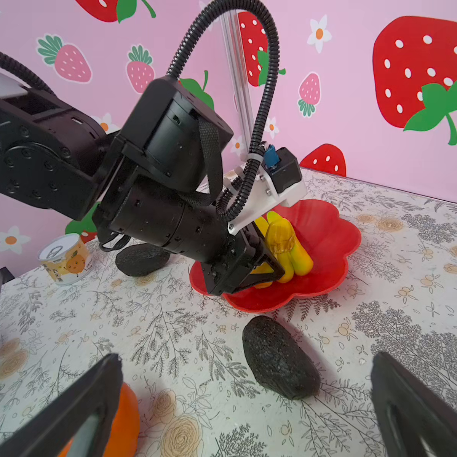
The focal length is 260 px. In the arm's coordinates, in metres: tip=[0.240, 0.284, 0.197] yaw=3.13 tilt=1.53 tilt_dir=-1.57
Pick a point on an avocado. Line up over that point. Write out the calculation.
Avocado: at (282, 368)
Where the gripper would land: below the image
Gap right in the image: about 0.011 m
Gap up in the image: about 0.088 m
Image right, in the arm's axes = (cos(yaw), sin(yaw)) = (cos(3.13), sin(3.13)) = (-1.000, 0.012)
Image up, in the arm's axes = (-sin(yaw), cos(yaw)) = (-0.012, -1.000)
Move = gap right * image right + gap up * image up = 0.011 * (-1.000, 0.012) + 0.088 * (-0.012, -1.000) = (-0.012, -0.088) m
New position = tip + move = (0.240, 0.284) + (-0.012, -0.088) = (0.228, 0.196) m
Length of the move = sqrt((-0.012)^2 + (-0.088)^2) = 0.089 m
Lined up to begin with (within 0.02 m)? 0.089 >= 0.02, so no
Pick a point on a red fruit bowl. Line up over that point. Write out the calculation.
Red fruit bowl: at (328, 235)
Where the gripper would land: below the image
Gap right in the image: about 0.111 m
Gap up in the image: about 0.290 m
Image right, in the arm's axes = (cos(yaw), sin(yaw)) = (cos(3.13), sin(3.13)) = (-1.000, 0.012)
Image up, in the arm's axes = (-sin(yaw), cos(yaw)) = (-0.012, -1.000)
Move = gap right * image right + gap up * image up = 0.111 * (-1.000, 0.012) + 0.290 * (-0.012, -1.000) = (-0.114, -0.289) m
New position = tip + move = (0.240, 0.284) + (-0.114, -0.289) = (0.126, -0.005) m
Length of the move = sqrt((-0.114)^2 + (-0.289)^2) = 0.311 m
Lined up to begin with (within 0.02 m)? 0.311 >= 0.02, so no
